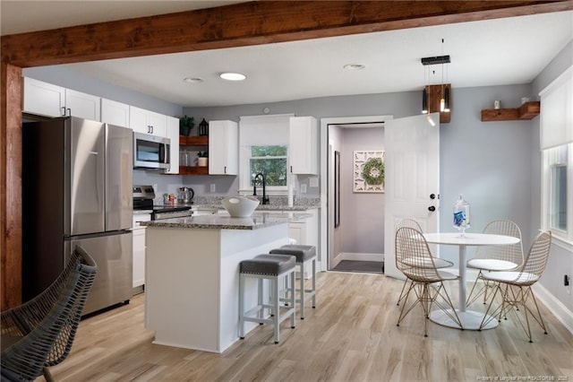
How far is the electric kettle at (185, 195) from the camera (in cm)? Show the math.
Edges: (177, 194), (194, 194)
Real size ~ 26.9 cm
Apparent size = 194 - 177 = 17 px
Focal length ~ 430 px
Depth = focal length * real size / apparent size = 430 * 26.9 / 17 = 680.4 cm
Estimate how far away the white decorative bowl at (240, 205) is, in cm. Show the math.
Edges: (222, 203), (259, 204)
Real size ~ 31.3 cm
Apparent size = sqrt((259 - 222)**2 + (204 - 203)**2) = 37 px
Depth = focal length * real size / apparent size = 430 * 31.3 / 37 = 363.8 cm
